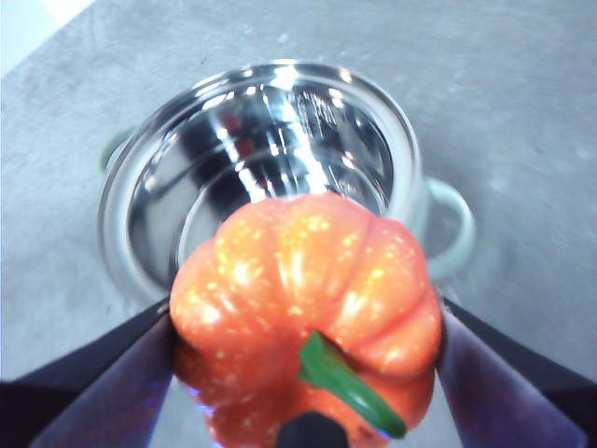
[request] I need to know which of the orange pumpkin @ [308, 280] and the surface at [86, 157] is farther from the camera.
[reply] The surface at [86, 157].
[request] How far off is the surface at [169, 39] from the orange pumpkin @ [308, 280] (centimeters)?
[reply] 67.5 cm.
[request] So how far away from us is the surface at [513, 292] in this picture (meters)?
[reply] 0.361 m.
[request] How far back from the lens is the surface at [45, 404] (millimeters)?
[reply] 74 mm.
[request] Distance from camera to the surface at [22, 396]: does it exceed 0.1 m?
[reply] No.
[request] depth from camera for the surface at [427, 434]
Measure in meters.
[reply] 0.318 m.
